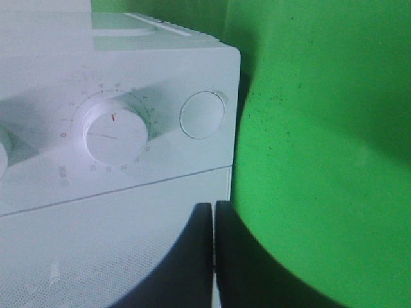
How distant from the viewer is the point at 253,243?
0.289 ft

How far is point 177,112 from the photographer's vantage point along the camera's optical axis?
0.214 metres

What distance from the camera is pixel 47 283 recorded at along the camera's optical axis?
0.755 feet

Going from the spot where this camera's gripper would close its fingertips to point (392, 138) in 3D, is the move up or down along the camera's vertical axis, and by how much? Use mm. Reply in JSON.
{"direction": "up", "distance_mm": 33}

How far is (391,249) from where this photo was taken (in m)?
0.145

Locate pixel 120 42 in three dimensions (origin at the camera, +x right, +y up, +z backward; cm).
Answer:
(-5.8, 6.8, -21.8)

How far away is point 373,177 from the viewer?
0.495 ft

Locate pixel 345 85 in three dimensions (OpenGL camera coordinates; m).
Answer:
(0.070, 0.029, -0.162)

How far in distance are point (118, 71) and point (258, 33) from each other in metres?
0.099

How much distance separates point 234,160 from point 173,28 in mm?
138

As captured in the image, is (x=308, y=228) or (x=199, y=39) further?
(x=199, y=39)

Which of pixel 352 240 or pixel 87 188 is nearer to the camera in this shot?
pixel 352 240

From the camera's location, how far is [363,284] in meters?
0.161

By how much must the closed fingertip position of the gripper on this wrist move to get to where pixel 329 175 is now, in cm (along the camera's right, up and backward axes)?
(6.7, 1.4, -5.5)

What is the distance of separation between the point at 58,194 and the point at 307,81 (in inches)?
6.59

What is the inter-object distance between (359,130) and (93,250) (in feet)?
0.635

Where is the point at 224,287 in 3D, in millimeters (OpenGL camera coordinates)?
(4, -32, -71)

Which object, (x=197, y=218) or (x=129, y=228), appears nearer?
(x=197, y=218)

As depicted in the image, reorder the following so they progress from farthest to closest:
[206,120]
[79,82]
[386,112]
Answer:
[206,120] > [79,82] > [386,112]

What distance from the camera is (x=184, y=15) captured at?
1.116 feet

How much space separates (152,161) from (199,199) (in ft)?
0.184

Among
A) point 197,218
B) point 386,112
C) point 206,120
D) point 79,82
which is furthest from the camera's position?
point 206,120

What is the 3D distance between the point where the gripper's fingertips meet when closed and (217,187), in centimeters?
13.7

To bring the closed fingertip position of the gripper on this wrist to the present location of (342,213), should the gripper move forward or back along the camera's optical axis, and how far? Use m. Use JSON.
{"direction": "forward", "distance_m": 0.048}

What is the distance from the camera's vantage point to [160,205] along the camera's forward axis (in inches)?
9.50

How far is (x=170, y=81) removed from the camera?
0.668 ft

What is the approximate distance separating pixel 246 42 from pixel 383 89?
0.377 feet
